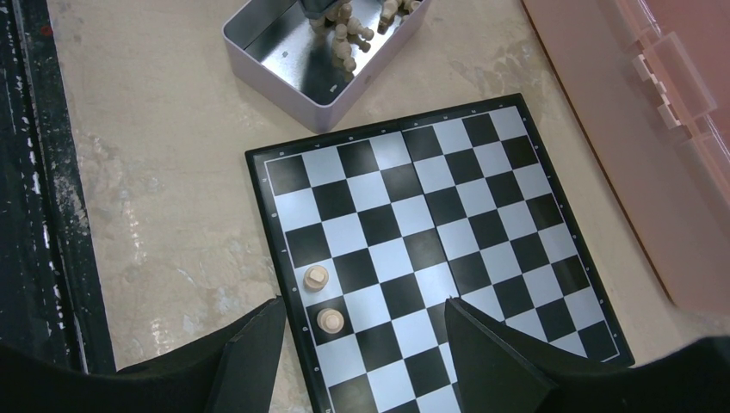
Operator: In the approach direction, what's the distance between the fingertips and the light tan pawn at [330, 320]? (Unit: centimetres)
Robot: Looks like 7.5 cm.
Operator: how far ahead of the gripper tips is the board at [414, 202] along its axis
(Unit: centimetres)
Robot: 17.0 cm ahead.
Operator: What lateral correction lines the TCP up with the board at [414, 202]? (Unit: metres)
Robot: Probably 0.043 m right.
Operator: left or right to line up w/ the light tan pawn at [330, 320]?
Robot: Left, as far as I can tell.
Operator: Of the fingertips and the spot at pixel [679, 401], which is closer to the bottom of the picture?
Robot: The spot at pixel [679, 401] is nearer the bottom of the picture than the fingertips.
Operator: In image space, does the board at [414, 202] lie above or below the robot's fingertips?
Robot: The board at [414, 202] appears above the robot's fingertips in the image.
